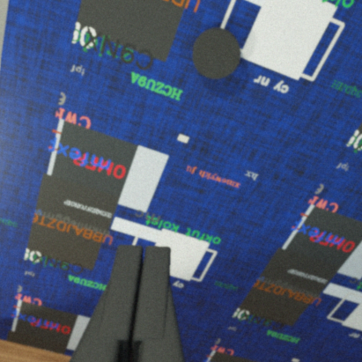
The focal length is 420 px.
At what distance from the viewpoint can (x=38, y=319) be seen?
0.62m

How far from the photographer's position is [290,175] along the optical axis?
47.5cm

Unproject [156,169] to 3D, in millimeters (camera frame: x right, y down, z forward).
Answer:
(-28, -13, 477)

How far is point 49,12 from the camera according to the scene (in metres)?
0.39

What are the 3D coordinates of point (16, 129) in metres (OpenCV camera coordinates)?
(-0.176, -0.056, 0.457)

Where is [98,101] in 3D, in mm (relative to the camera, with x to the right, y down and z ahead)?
(-85, -82, 436)

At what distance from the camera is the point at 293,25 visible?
0.39 m

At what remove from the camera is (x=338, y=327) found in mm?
610

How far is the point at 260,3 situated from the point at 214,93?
0.09m

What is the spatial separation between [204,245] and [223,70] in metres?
0.23

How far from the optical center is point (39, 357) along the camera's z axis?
2.144 feet

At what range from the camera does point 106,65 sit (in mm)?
416

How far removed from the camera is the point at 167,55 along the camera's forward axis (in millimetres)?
408

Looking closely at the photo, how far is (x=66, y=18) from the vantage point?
1.291 feet

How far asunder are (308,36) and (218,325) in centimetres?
41.8
